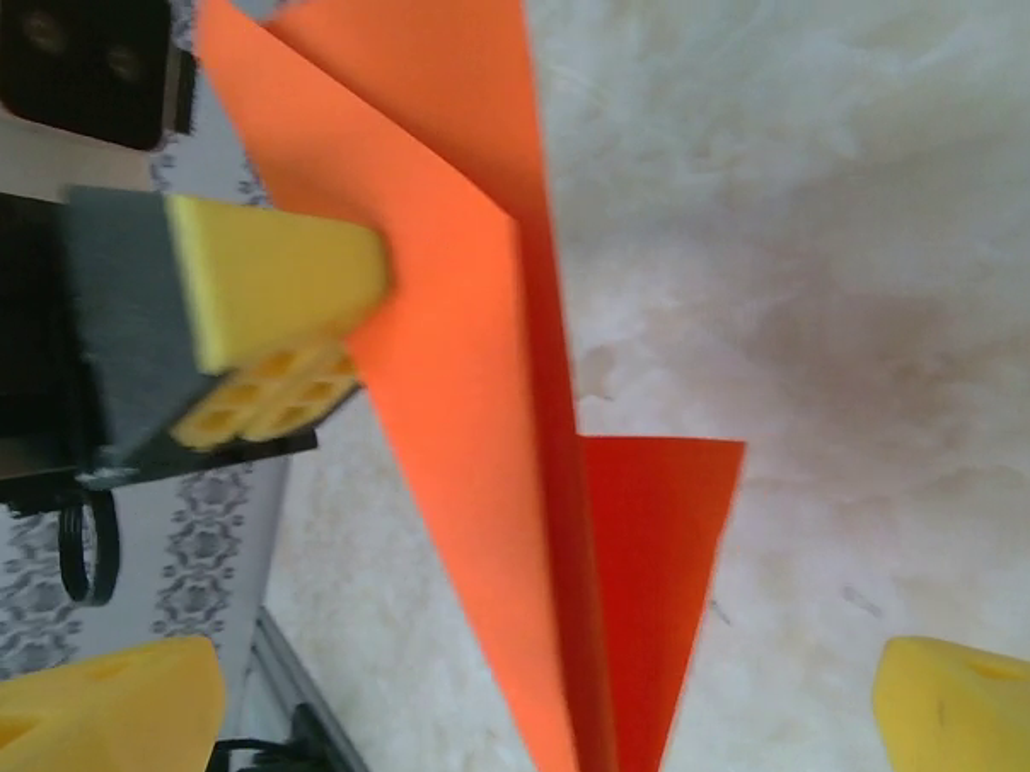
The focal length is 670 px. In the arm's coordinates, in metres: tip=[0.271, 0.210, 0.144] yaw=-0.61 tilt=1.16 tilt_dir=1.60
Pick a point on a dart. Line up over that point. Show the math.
Dart: pixel (461, 426)
Where the gripper would land: (972, 670)
Gap right in the picture: about -0.021 m
Gap up in the picture: about 0.043 m
Picture right, in the arm's axes = (cos(yaw), sin(yaw)) = (cos(-0.61), sin(-0.61)) = (0.820, -0.573)
Picture up, in the arm's axes = (-sin(yaw), cos(yaw)) = (0.573, 0.820)
Move = gap right * picture right + gap up * picture up = -0.021 * (0.820, -0.573) + 0.043 * (0.573, 0.820) = (0.007, 0.047) m
New position = tip + move = (0.271, 0.210) + (0.007, 0.047) = (0.278, 0.257) m
Length of the move = sqrt(0.007^2 + 0.047^2) = 0.048 m
Lined up before moving (within 0.02 m)? 0.048 >= 0.02, so no
